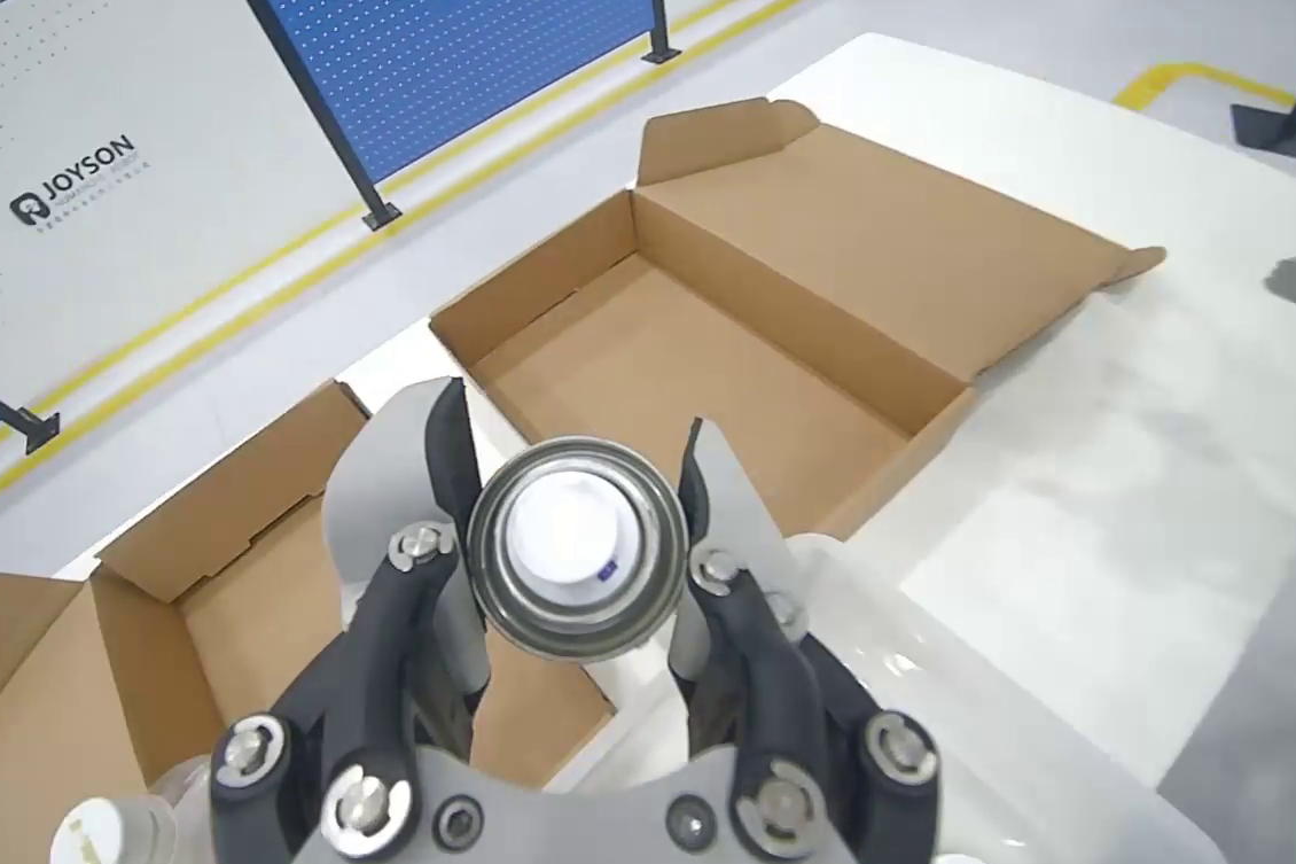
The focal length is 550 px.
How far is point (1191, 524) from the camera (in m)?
0.306
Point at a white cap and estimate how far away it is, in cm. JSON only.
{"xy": [110, 849], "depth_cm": 15.4}
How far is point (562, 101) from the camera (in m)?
2.430
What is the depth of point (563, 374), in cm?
45.9
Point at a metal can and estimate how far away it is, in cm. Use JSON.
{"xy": [579, 538], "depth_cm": 10.7}
